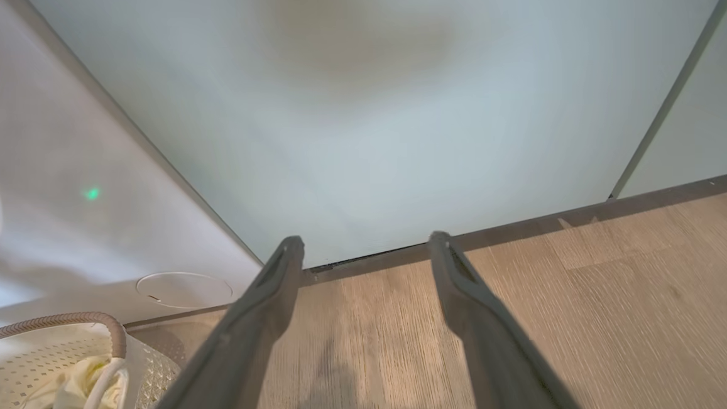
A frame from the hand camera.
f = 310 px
**Question:** Which is further off, the basket located at x=48, y=322 or the washing machine located at x=61, y=185?
**Answer:** basket

**Question:** By how much does the camera's distance to the spot at x=615, y=274 exceed its distance to the spot at x=521, y=178? In centimeters, please. Leave out the unit.
**Answer:** 8.1

**Question:** What's the camera depth reading for the spot at x=164, y=350? In centimeters, please. Leave out the unit.
**Answer:** 44.7

**Question:** Along the viewing direction, how far away is the spot at x=239, y=27? In centimeters, please. Leave out the unit.
**Answer:** 17.5

**Question:** Which of the spot at x=51, y=50 and the spot at x=463, y=273 is at the greater distance from the camera?
**Answer:** spot at x=51, y=50

**Question:** Roughly how far is the spot at x=615, y=274 from the basket located at x=48, y=322 in the actual scene? In centimeters, please. Leave out the unit.
**Answer:** 70.6

**Question:** What distance is the spot at x=80, y=394 from the camera at? In centimeters, please. Leave out the unit.
**Answer:** 38.1

